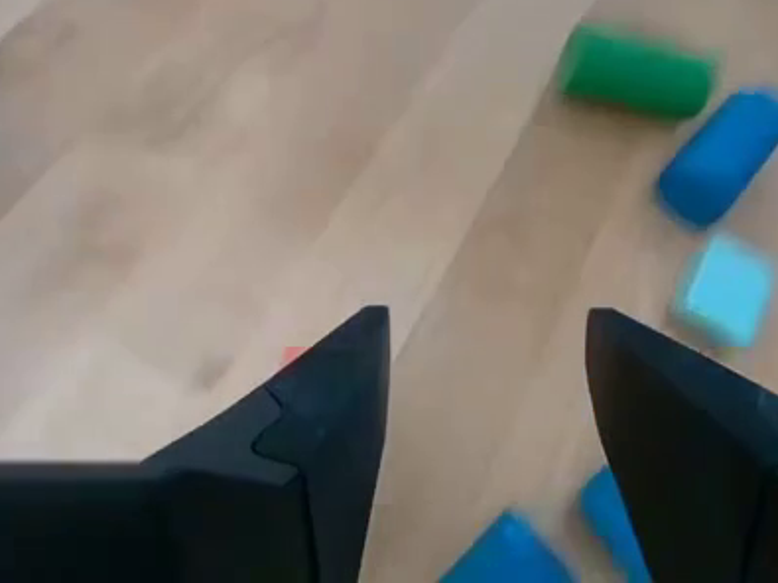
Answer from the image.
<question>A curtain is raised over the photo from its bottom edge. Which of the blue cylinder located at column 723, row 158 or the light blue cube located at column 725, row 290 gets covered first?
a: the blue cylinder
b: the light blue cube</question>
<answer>b</answer>
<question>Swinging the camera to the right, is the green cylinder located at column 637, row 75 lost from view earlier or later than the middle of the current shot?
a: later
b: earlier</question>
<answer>a</answer>
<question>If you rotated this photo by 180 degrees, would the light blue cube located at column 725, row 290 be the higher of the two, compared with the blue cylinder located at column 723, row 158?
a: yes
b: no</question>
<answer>a</answer>
